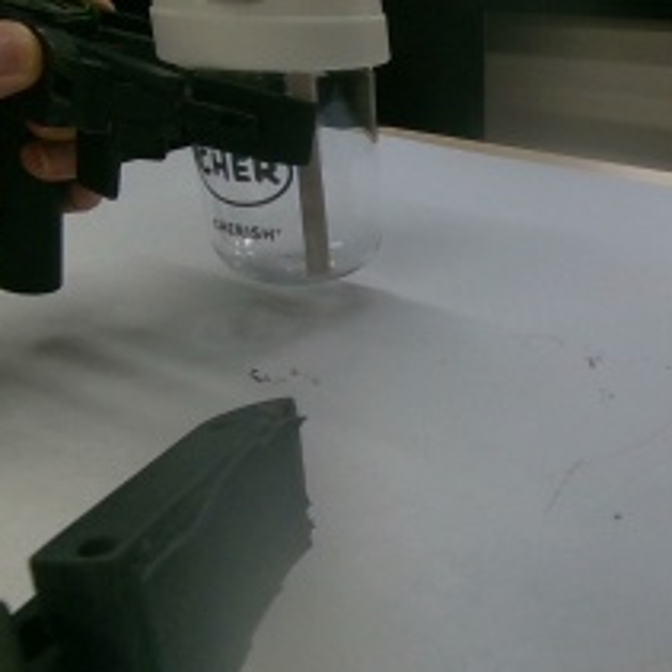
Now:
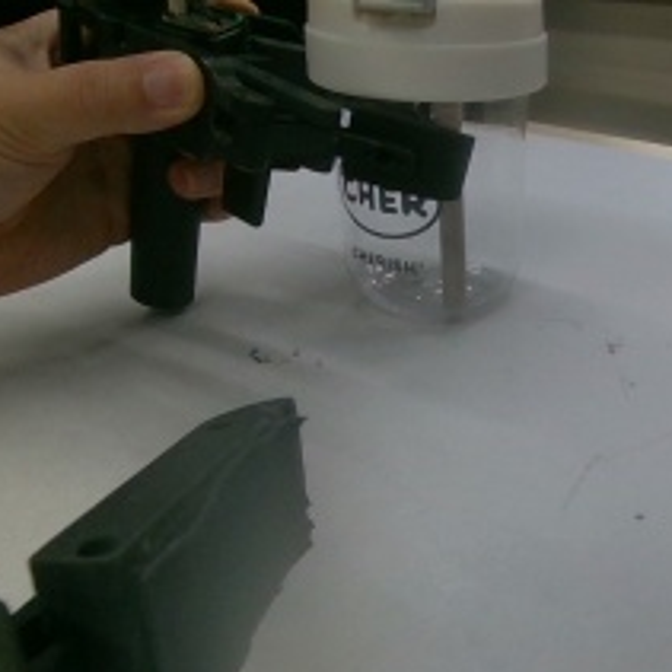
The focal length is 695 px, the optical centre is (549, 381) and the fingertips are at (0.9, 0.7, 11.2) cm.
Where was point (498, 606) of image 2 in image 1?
[487, 602]
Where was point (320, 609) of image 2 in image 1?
[319, 606]
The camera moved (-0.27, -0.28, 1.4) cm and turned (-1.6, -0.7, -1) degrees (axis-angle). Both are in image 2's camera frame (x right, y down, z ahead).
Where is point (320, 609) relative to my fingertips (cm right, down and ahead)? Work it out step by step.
In image 1: (319, 606)
Lens distortion: small
Without the rotation = (319, 606) rotated by (1.6, 0.7, 1) degrees = (327, 580)
Disparity in y = 580 − 609 = -29 px
Pixels from centre = 580 − 381 = 199 px
Depth = (focal length × move down − pixels from centre × move ahead) / disparity = (695 × (-0.28) − 199 × 1.4) / (-29) = (-194.6 − 278.6) / (-29) = -473.2 / (-29) = 16.3 cm
Right of the camera = (x − centre x) × depth / focal length = (320 − 549) × 16.3 / 695 = -5.4 cm
Down from the camera = (y − centre y) × depth / focal length = (609 − 381) × 16.3 / 695 = 5.3 cm
Offset = (right, down, depth) − fingertips = (-5.4, 5.3, 16.3) − (0.9, 0.7, 11.2) = (-6.3, 4.6, 5.1) cm
Between the fingers? no
